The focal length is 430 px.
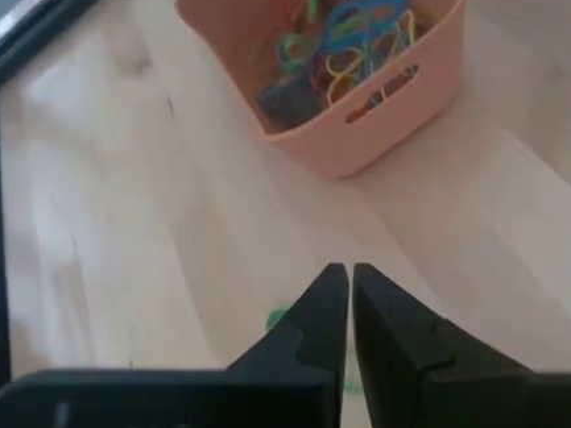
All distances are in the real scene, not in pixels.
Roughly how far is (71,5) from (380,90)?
526mm

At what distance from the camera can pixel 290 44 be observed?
321 mm

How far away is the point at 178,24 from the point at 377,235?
0.346 metres

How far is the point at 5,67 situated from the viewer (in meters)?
0.610

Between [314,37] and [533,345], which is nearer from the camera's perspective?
[533,345]

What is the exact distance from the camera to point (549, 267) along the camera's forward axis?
0.691ft

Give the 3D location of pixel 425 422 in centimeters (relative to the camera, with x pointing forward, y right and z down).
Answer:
(6.1, 2.0, 3.0)

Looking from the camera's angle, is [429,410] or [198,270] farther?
[198,270]

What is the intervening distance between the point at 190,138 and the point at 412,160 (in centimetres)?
20.1

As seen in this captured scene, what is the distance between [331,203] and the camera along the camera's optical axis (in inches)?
11.33

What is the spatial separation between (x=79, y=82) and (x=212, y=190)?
0.291 meters

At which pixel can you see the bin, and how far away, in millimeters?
(390,107), 239 millimeters

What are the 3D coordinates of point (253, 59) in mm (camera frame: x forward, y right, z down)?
(381, -27, -136)

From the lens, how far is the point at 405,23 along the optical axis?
27.6 cm

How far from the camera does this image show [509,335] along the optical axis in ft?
0.681

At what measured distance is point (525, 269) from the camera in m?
0.216

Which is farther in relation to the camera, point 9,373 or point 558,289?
point 9,373

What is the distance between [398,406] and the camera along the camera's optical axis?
73mm
